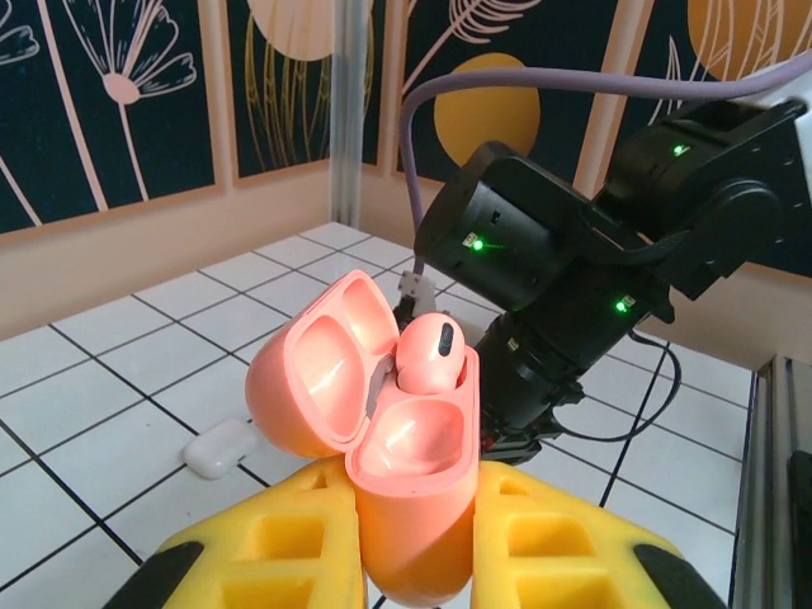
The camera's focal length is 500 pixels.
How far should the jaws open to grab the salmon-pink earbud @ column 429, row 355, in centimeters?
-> 1.4 cm.
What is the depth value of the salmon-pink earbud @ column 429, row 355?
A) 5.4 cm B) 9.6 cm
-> B)
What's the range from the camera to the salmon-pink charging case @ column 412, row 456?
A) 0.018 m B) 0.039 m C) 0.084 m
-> C)
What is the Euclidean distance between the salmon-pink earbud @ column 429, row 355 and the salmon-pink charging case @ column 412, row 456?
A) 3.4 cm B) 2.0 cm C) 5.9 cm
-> B)
